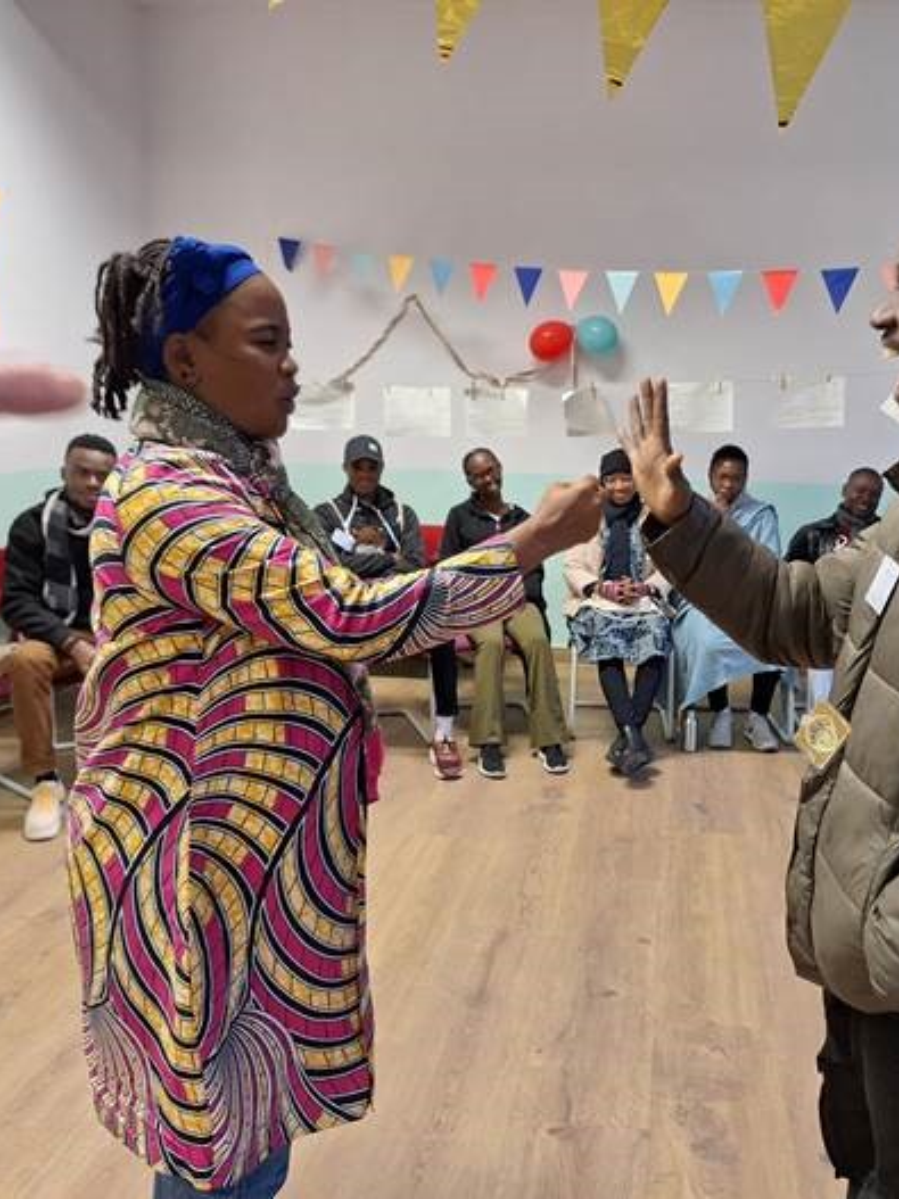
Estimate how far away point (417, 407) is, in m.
5.777
